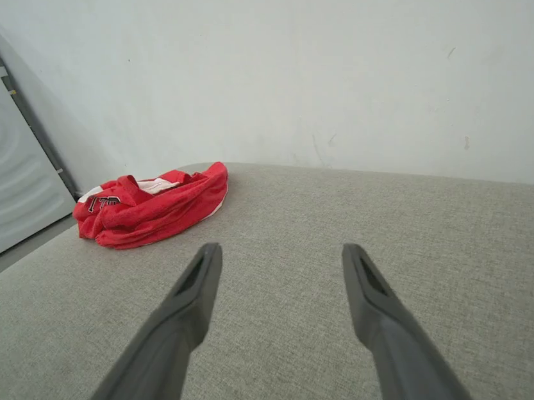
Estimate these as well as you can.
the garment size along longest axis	8 inches
